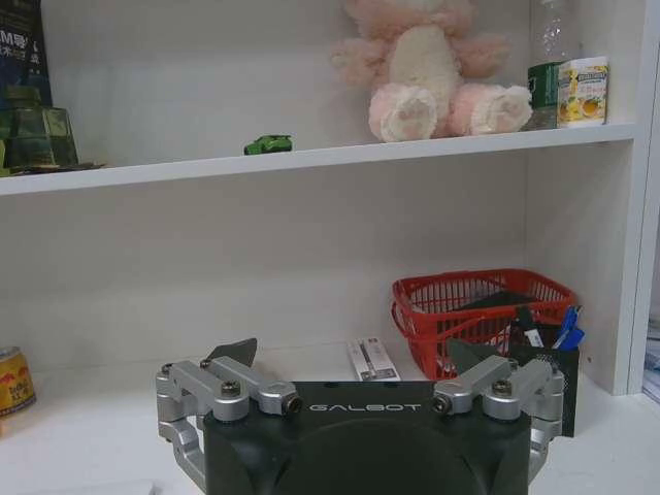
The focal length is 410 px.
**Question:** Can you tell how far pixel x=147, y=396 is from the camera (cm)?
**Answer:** 62.9 cm

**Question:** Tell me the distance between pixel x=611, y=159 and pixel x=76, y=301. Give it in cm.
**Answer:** 85.1 cm

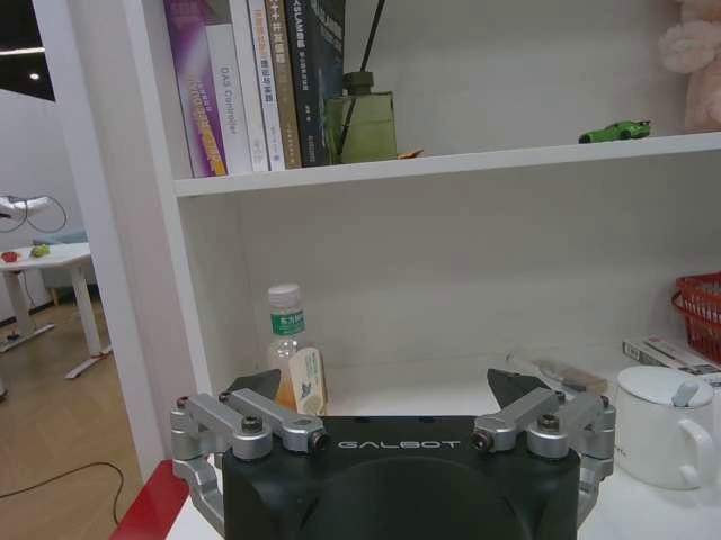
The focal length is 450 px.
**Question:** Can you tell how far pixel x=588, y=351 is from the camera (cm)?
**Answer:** 76.0 cm

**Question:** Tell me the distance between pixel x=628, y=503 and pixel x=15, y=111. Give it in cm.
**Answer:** 558.9 cm

